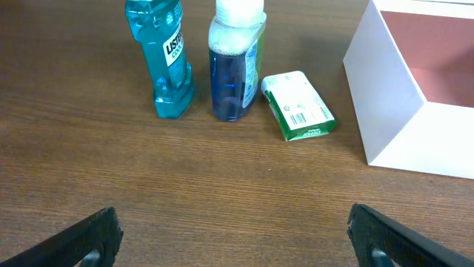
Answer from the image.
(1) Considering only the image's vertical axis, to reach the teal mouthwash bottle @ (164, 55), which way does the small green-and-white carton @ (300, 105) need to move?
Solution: Up.
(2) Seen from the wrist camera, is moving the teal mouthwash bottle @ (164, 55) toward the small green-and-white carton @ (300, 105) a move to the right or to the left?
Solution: Right.
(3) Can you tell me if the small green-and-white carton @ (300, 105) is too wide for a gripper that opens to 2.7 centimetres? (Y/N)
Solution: Y.
